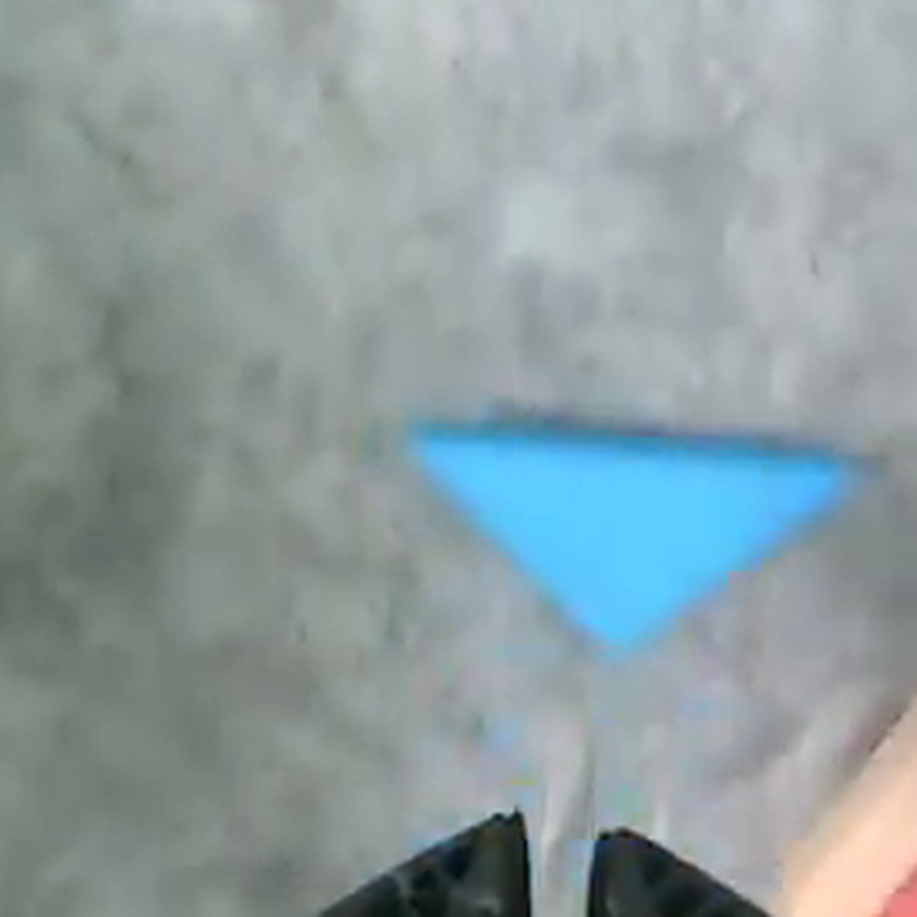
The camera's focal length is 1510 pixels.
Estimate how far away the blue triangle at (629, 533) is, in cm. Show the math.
Physical size ≈ 2.5 cm
Opposite edges: (622, 650), (635, 439)
Size in the image = √((635 − 622)² + (650 − 439)²) = 211 px
Depth = focal length × physical size / size in the image = 1510 × 2.5 / 211 = 17.9 cm
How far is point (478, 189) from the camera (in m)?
0.161
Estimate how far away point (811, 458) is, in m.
0.171
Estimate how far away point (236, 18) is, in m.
0.155
